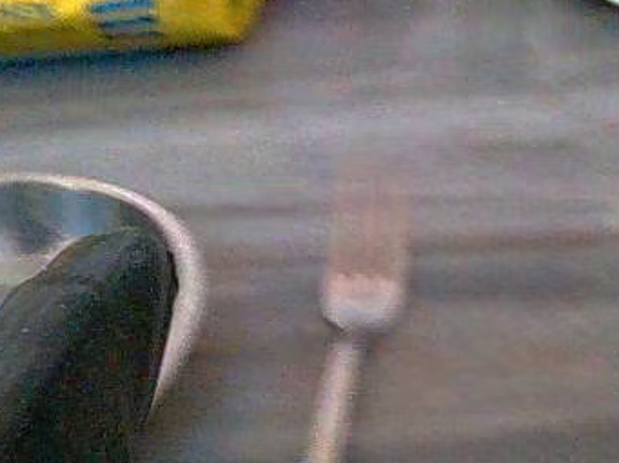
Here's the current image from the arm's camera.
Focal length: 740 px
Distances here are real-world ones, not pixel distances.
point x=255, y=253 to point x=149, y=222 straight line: 4.3 centimeters
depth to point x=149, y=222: 21.9 centimeters
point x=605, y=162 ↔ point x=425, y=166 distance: 7.1 centimeters
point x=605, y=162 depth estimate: 28.5 centimeters
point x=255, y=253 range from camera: 25.0 centimeters
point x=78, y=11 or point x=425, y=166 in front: Point x=425, y=166
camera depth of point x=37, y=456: 6.5 centimeters
